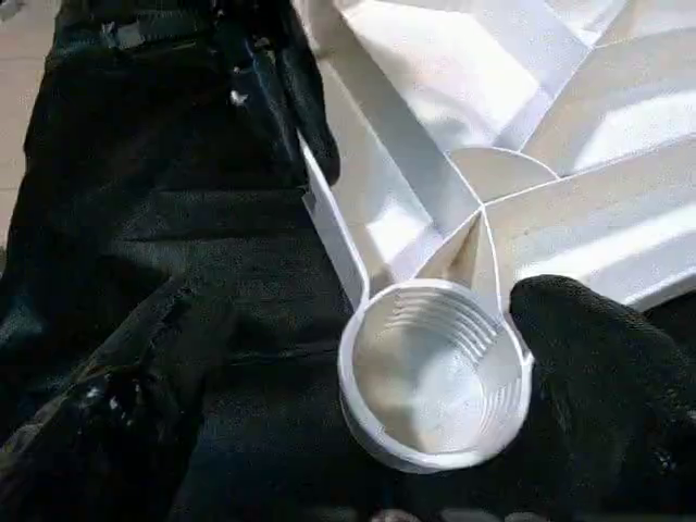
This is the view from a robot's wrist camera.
Input: Which one is less deep in the scene, the point at (336, 291) or the point at (388, 474)?
A) the point at (336, 291) B) the point at (388, 474)
Output: B)
Input: What distance is there between the point at (249, 310) and the point at (16, 372)?
A) 15.8 centimetres B) 2.6 centimetres C) 4.7 centimetres D) 8.7 centimetres
Output: D)
Input: Where along the depth axis is the point at (551, 443), counting from the camera?
A) 26.3 centimetres B) 16.1 centimetres C) 9.9 centimetres
Output: B)
Input: Report the depth value at the point at (249, 310).
A) 17.9 centimetres B) 8.6 centimetres
Output: A)
Input: Depth estimate for the point at (16, 372), please.
A) 15.7 centimetres B) 8.2 centimetres
Output: A)
Input: How much is the distance from the point at (336, 291) to the point at (230, 378)?
A) 5.6 centimetres B) 10.2 centimetres C) 3.0 centimetres
Output: A)
Input: I need to know if the point at (200, 459) is closer than 12 centimetres to the camera.
A) No B) Yes
Output: A)
Input: Compute the depth of the point at (230, 378) in camera coordinates.
A) 16.4 centimetres B) 7.3 centimetres C) 4.8 centimetres D) 10.9 centimetres
Output: A)
